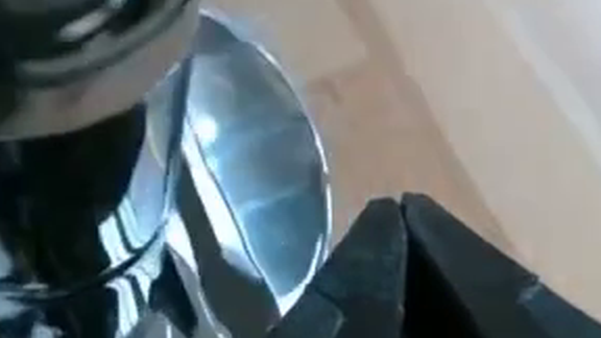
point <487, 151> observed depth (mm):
175
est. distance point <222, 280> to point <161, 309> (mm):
13
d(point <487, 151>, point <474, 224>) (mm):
21
